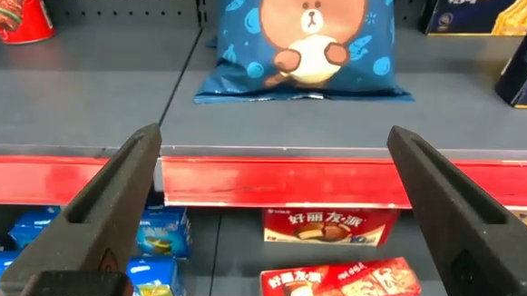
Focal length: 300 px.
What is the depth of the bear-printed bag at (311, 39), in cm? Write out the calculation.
Real size ≈ 15.8 cm
Edge pixels: (215, 41), (395, 39)
Size in the image = √((395 - 215)² + (41 - 39)²) = 180 px
Distance = focal length × real size / size in the image = 300 × 15.8 / 180 = 26.3 cm
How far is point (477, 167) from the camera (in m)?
0.226
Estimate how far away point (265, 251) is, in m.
0.604
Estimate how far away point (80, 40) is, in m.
0.416
